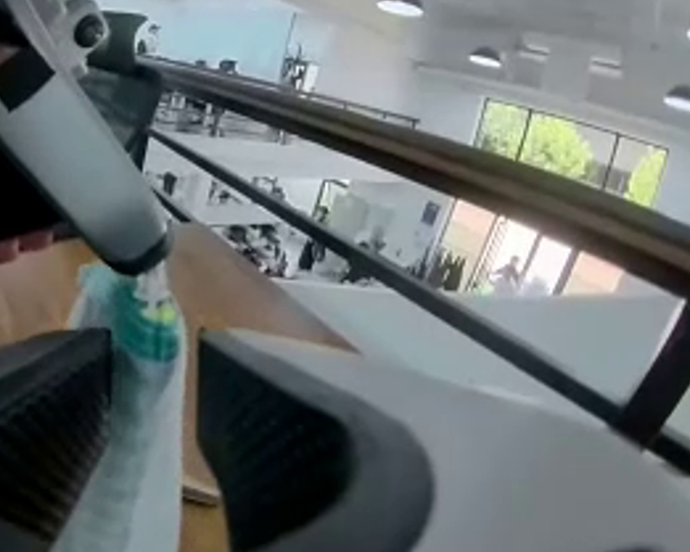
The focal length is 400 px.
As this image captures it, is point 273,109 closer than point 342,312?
Yes

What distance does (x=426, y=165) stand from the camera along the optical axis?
644 mm

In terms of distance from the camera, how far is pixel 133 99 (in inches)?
32.57

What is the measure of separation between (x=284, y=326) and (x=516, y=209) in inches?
14.08

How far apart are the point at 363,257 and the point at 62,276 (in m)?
0.511

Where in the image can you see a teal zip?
[144, 326]

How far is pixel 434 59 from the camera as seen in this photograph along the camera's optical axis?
22.407ft

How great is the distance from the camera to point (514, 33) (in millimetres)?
6293

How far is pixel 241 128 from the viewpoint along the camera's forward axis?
5.737 m

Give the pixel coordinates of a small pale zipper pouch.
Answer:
(117, 487)

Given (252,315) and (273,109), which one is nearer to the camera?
(252,315)

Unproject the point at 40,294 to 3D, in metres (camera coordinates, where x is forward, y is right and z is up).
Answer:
(0.400, -0.352, -0.049)

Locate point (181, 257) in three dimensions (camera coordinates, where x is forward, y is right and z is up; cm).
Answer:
(63.5, -26.2, 2.0)

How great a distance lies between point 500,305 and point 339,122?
159.5cm

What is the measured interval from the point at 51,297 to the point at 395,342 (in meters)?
2.128

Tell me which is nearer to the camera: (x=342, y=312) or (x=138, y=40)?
(x=138, y=40)

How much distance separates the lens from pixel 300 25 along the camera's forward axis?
5334mm

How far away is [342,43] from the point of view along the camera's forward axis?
18.551ft

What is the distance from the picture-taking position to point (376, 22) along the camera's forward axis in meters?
5.873
